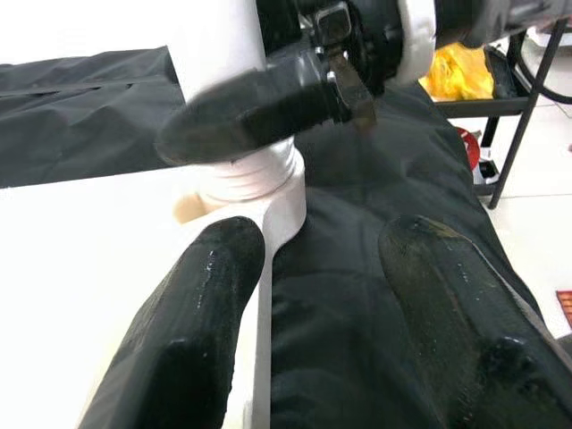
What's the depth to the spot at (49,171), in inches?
It's roughly 11.1 in from the lens.

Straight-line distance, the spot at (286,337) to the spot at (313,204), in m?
Just about 0.088 m.

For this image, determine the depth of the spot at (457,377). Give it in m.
About 0.061 m from the camera.

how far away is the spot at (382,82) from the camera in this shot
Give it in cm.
That's 13.8 cm.

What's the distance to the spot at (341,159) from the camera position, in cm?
Around 24.8 cm.

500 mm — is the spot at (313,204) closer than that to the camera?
yep

